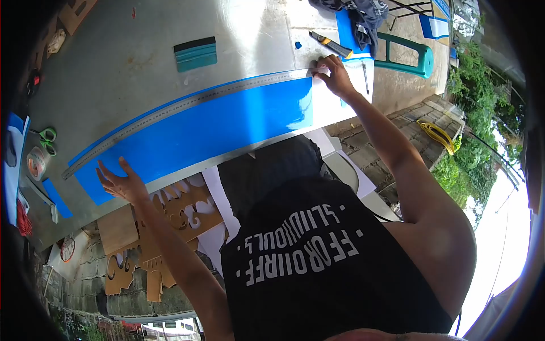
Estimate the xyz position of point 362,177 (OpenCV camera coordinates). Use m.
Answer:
(0.652, 0.062, 1.166)

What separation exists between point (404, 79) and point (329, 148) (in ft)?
6.31

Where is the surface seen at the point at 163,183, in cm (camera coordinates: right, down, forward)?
(-34.1, 4.6, 46.5)

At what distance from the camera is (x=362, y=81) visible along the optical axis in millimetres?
554

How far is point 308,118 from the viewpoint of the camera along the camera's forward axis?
0.56 metres

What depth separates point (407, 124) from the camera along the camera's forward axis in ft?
5.86

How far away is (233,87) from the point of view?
400 millimetres

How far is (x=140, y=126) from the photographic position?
1.135ft

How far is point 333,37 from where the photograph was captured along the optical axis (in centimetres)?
40.3

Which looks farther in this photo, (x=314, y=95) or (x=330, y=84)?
(x=314, y=95)

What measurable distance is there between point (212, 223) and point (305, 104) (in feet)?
3.03

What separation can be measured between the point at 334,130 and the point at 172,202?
166.3 cm

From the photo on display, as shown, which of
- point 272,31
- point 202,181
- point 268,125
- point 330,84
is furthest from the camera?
point 202,181

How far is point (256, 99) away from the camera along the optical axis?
450mm

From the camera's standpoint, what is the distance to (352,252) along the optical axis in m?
0.18

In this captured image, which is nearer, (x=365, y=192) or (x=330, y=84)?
(x=330, y=84)

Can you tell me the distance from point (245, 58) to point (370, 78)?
504 millimetres

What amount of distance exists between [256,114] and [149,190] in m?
0.41

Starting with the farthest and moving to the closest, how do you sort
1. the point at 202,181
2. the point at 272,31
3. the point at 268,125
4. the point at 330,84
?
the point at 202,181, the point at 268,125, the point at 330,84, the point at 272,31

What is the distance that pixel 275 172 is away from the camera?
53.8cm

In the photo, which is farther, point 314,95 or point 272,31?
point 314,95

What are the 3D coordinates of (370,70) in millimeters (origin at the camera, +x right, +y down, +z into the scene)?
(387, -392, 532)

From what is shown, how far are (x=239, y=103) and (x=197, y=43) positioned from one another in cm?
19.7
